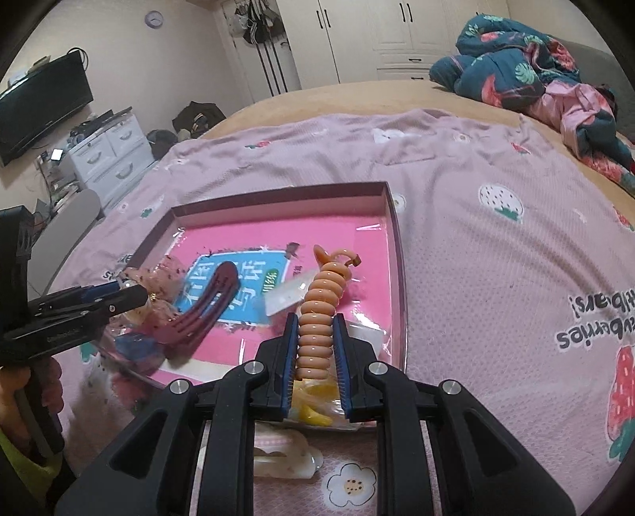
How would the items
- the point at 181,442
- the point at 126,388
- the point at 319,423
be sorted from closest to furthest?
the point at 181,442
the point at 319,423
the point at 126,388

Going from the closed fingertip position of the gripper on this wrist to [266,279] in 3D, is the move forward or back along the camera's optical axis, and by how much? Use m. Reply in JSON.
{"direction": "forward", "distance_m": 0.095}

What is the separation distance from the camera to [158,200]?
16.46 inches

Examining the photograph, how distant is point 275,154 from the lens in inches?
16.21

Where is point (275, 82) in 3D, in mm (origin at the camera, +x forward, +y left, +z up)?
(2504, 511, 2309)

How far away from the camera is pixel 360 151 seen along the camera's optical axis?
357 mm

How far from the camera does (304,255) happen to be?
238 mm

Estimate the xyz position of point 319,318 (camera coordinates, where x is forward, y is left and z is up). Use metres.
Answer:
(0.115, -0.002, -0.028)

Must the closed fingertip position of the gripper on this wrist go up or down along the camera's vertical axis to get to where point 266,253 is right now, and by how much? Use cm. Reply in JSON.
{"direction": "up", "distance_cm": 4.5}

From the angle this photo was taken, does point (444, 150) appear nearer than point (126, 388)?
No

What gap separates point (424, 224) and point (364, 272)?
80 millimetres

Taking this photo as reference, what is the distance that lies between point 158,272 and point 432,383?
270 millimetres

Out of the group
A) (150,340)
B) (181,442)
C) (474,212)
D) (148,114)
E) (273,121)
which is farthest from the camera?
(148,114)

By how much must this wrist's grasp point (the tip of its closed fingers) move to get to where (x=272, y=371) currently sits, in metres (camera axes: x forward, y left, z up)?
(-0.051, 0.016, -0.002)

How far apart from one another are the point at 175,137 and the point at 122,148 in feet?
1.817

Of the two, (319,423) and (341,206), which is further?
(341,206)

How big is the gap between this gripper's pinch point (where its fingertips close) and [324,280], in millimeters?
26

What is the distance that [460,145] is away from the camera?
334 mm

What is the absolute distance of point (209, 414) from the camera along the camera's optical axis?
0.201 feet

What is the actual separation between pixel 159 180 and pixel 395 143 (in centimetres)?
56.9

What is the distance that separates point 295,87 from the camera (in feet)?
8.207

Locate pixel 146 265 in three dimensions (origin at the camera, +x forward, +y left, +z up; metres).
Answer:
(0.268, 0.224, -0.006)

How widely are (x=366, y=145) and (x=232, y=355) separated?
36.9 centimetres

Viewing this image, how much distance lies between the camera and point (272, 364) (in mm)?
82

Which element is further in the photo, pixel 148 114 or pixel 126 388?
pixel 148 114

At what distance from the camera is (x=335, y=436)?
0.122m

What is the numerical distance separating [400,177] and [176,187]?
1.370 ft
